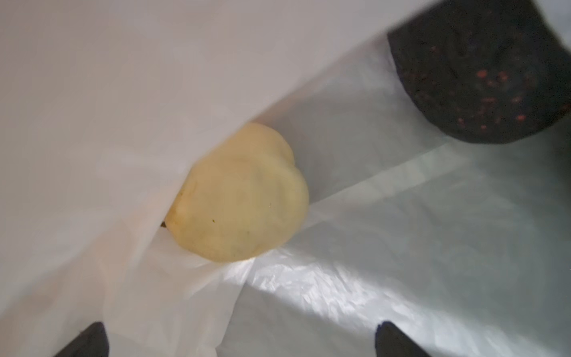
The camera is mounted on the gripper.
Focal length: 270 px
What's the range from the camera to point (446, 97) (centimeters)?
12.6 centimeters
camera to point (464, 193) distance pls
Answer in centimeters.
15.5 centimeters
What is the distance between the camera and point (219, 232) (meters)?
0.132 meters
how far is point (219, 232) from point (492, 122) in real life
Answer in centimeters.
12.1 centimeters
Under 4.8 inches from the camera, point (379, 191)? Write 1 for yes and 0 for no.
0
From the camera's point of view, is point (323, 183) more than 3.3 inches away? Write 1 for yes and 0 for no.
1
